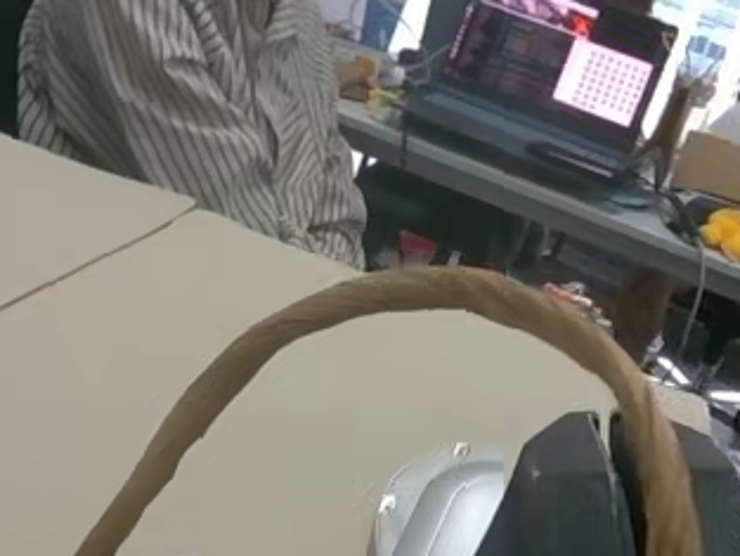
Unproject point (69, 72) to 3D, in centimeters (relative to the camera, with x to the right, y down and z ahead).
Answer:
(-34.8, -23.7, 117.1)

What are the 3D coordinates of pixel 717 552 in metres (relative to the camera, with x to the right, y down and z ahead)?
(0.025, 0.020, 0.064)

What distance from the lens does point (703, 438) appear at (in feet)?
0.249

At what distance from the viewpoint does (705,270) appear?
1133mm

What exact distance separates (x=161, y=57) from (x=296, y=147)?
0.646 feet

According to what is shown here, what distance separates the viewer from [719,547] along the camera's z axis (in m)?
0.064

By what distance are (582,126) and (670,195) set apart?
20.0 cm

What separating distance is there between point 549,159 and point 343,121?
11.48 inches

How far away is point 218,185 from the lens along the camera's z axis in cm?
109.1

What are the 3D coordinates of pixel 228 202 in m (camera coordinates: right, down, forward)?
(-0.160, -0.083, 1.102)

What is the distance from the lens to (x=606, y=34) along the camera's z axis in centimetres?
138.7

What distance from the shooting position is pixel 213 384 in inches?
4.28

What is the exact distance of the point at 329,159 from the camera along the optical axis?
1.280 m

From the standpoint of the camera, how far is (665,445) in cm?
7.1

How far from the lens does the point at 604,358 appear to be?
0.266 feet
